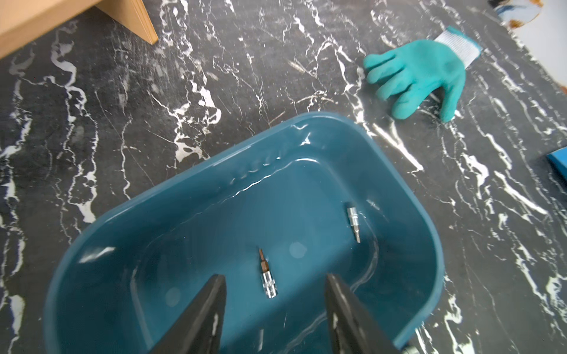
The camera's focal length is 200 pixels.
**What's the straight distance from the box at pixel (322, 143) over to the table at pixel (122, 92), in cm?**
It comes to 23.5 centimeters.

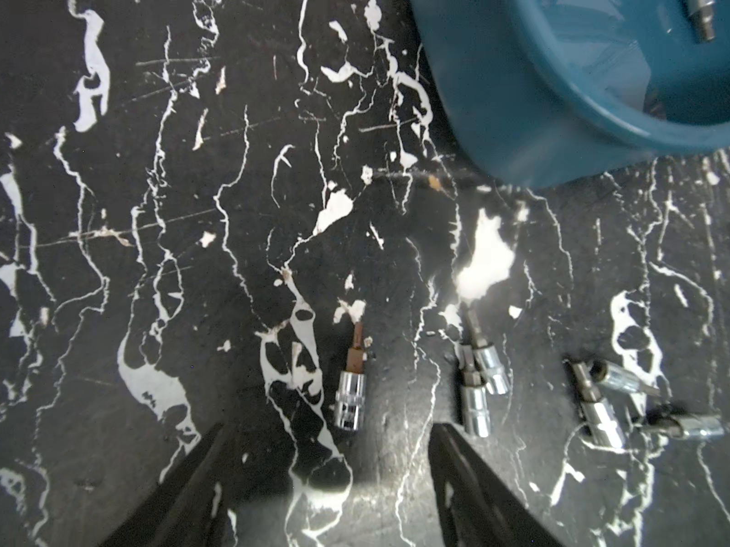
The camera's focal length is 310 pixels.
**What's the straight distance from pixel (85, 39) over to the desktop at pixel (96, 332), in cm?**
It comes to 11.8 centimeters.

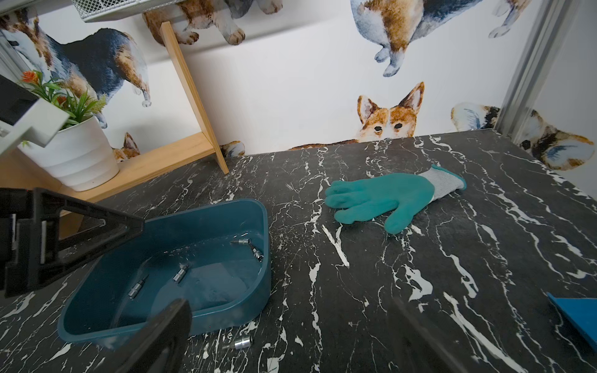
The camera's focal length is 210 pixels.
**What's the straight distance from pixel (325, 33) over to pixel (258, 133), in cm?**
It comes to 28.1 centimeters.

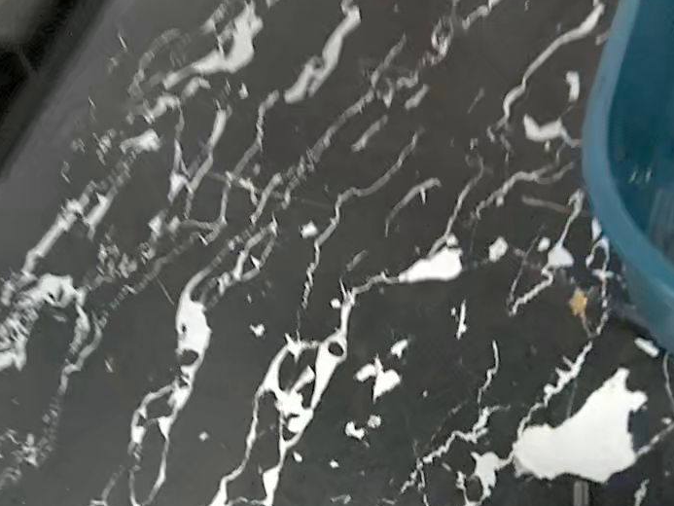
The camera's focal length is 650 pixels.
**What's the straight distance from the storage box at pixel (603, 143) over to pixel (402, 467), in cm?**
It comes to 11.0 centimeters.

